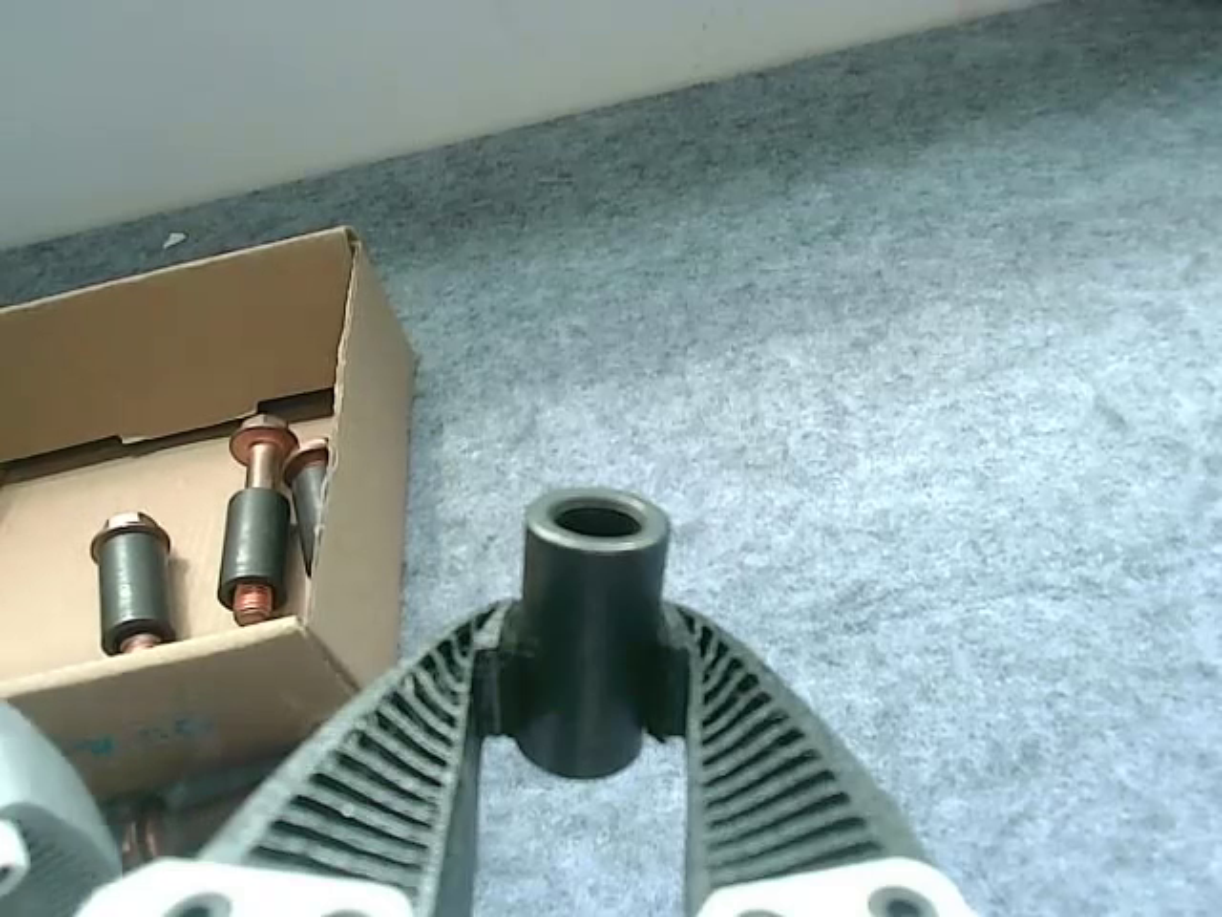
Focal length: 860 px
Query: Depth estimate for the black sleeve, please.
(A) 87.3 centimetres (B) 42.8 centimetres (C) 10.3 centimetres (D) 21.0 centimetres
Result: C
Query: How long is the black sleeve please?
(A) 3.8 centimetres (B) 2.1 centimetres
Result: A
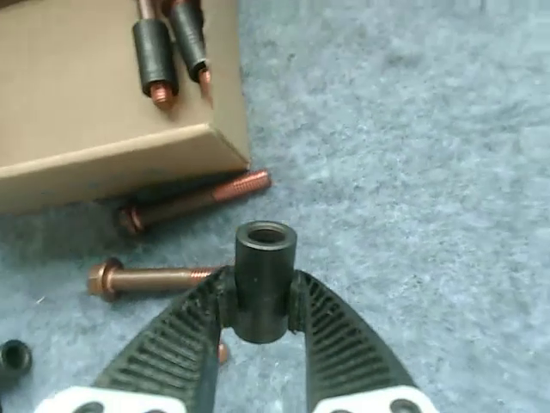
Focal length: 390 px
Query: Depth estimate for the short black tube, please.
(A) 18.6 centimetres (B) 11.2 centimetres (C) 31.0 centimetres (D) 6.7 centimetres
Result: B
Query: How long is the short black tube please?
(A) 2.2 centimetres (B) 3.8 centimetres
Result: B
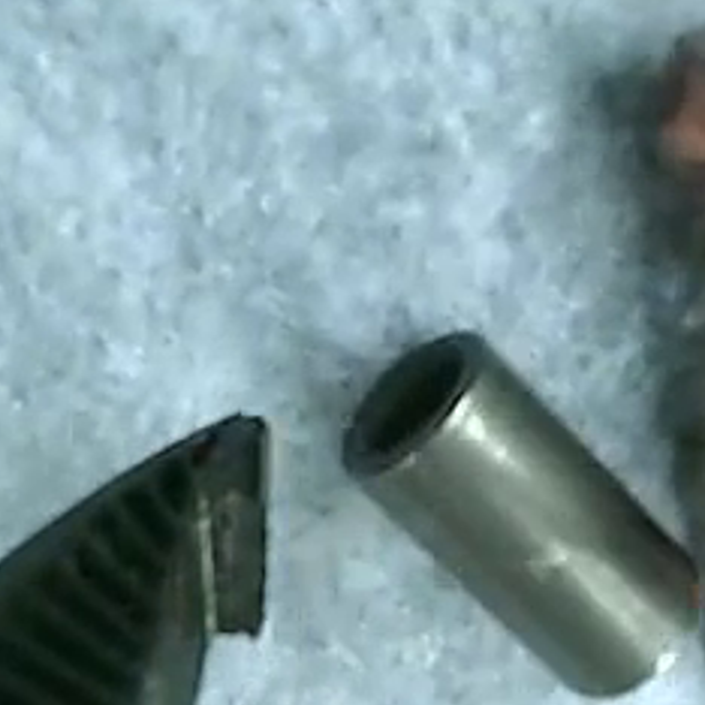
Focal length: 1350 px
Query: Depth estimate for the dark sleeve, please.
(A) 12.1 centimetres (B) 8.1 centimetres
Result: A
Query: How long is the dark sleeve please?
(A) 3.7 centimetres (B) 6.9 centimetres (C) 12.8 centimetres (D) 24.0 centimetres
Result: A
